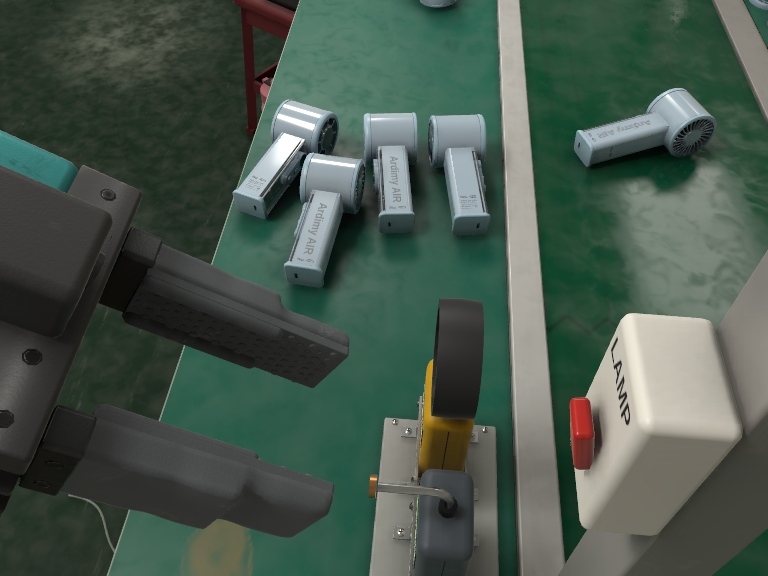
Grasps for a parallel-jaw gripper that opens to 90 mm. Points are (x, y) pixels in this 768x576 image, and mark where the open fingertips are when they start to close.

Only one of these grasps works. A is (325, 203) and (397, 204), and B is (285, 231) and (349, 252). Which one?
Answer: B

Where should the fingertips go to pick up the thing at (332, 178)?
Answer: [[292, 227], [347, 235]]

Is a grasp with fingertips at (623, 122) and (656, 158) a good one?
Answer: Yes

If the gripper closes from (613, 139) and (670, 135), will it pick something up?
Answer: No

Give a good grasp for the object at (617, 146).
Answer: [[642, 106], [677, 148]]

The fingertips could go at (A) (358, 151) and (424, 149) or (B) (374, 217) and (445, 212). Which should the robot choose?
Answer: A

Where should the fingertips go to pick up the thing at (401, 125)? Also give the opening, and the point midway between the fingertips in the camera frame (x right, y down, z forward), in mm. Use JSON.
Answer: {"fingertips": [[361, 175], [421, 189]], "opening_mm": 75, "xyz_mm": [9, -124, 810]}

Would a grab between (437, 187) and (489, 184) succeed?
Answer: Yes

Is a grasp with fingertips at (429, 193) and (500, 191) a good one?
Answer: Yes

